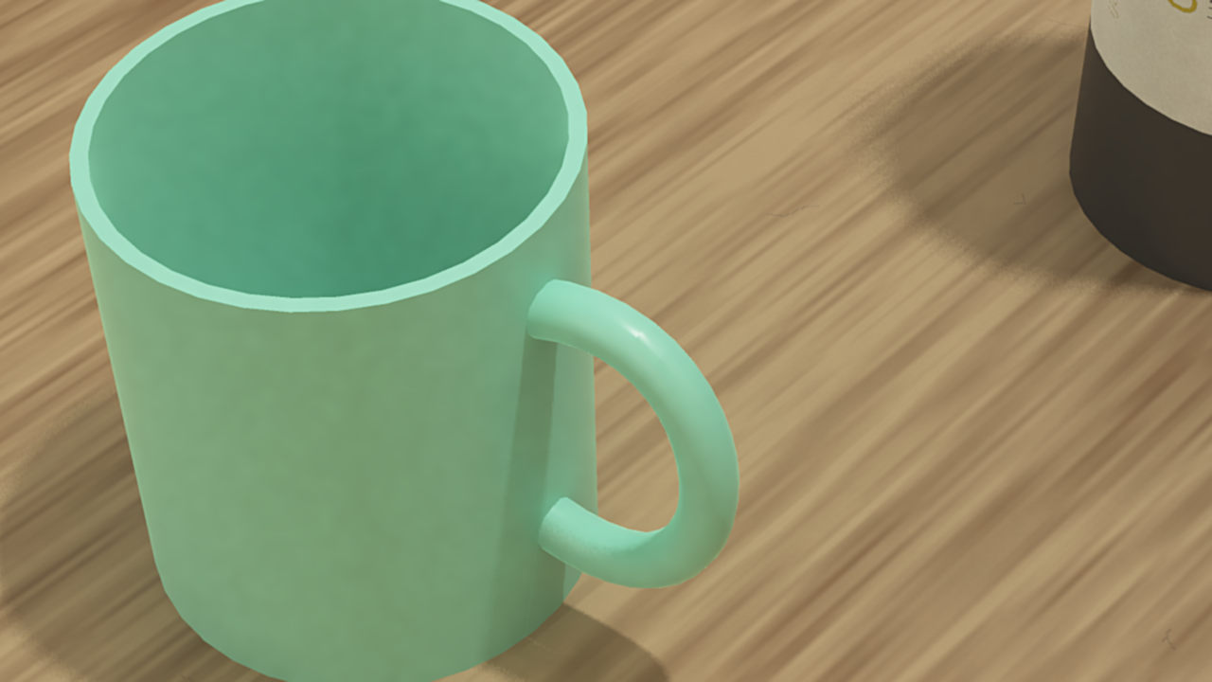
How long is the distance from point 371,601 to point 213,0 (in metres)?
0.214

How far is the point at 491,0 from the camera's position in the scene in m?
0.589

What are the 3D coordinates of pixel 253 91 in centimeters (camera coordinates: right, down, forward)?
(-6.4, -4.5, 44.6)

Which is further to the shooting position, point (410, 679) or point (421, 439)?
point (410, 679)

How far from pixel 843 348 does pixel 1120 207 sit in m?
0.067

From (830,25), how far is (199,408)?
0.231m

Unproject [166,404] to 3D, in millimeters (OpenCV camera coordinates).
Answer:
(-72, 10, 406)

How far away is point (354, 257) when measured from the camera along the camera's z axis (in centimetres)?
48.0

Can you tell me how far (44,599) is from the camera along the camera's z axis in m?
0.460

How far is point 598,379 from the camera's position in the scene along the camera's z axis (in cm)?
49.8

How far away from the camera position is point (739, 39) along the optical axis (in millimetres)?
577

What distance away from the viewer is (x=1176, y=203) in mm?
503

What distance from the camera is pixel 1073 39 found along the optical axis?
0.575m

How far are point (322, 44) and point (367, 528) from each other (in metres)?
0.091

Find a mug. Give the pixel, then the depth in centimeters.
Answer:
(391, 407), 39.4 centimeters

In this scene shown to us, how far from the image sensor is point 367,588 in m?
0.424

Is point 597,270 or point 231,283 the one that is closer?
point 231,283

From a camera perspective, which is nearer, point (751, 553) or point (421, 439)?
point (421, 439)
